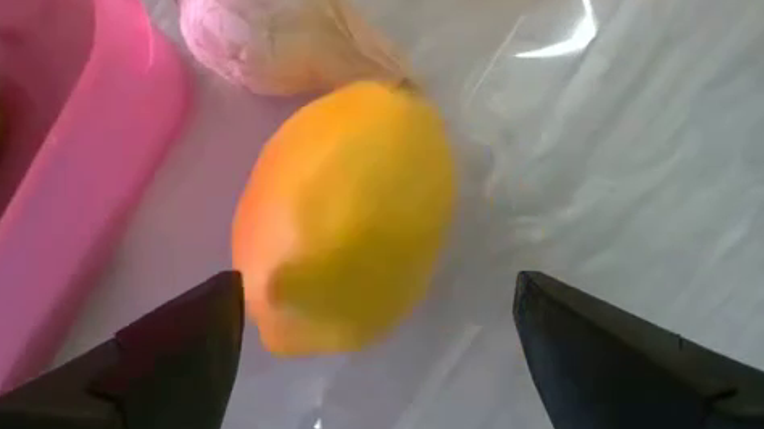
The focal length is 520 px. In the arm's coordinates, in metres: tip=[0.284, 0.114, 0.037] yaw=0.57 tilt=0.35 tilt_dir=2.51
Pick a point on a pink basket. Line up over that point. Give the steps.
Pink basket: at (62, 189)
Where the gripper would land: (388, 290)
Gap right in the picture ≈ -0.071 m
Gap up in the picture ≈ 0.023 m
Picture right, in the arm's axes = (cos(yaw), sin(yaw)) = (cos(0.57), sin(0.57)) = (0.842, 0.540)
Picture up, in the arm's axes = (-sin(yaw), cos(yaw)) = (-0.540, 0.842)
Move = gap right · picture right + gap up · picture up = -0.071 · (0.842, 0.540) + 0.023 · (-0.540, 0.842) = (-0.072, -0.019) m
New position = tip + move = (0.284, 0.114) + (-0.072, -0.019) = (0.212, 0.095) m
Distance to move = √((-0.072)² + (-0.019)²) = 0.074 m
Lined up before moving (within 0.02 m)? 0.074 ≥ 0.02, so no
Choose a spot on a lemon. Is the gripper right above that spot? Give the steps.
Lemon: at (344, 220)
Where the gripper would land: (388, 290)
Gap right in the picture ≈ -0.009 m
Gap up in the picture ≈ 0.015 m
Picture right, in the arm's axes = (cos(yaw), sin(yaw)) = (cos(0.57), sin(0.57)) = (0.842, 0.540)
Picture up, in the arm's axes = (-sin(yaw), cos(yaw)) = (-0.540, 0.842)
Move = gap right · picture right + gap up · picture up = -0.009 · (0.842, 0.540) + 0.015 · (-0.540, 0.842) = (-0.016, 0.008) m
New position = tip + move = (0.284, 0.114) + (-0.016, 0.008) = (0.268, 0.122) m
Distance to move = √((-0.016)² + 0.008²) = 0.018 m
Lined up (within 0.02 m)? 0.018 < 0.02, so yes
